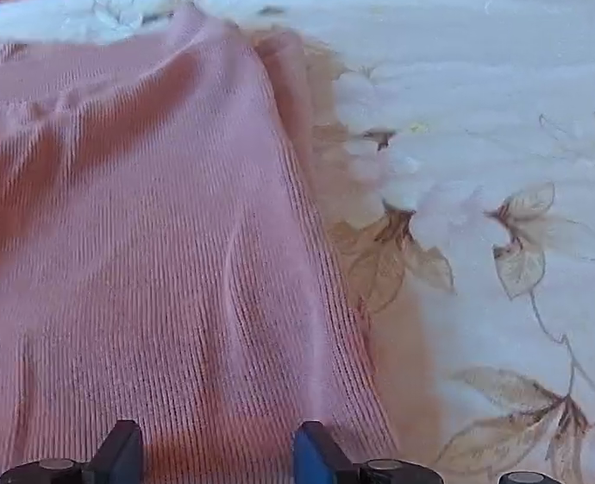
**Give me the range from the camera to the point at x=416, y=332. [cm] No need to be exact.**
The depth is 20 cm.

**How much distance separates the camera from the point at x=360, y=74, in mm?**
The depth is 318 mm.

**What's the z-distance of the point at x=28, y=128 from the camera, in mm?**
261 mm.

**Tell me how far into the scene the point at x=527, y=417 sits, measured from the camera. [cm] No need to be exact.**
17 cm.

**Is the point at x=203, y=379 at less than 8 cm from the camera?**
no

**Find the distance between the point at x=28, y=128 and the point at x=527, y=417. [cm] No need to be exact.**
23 cm or so.

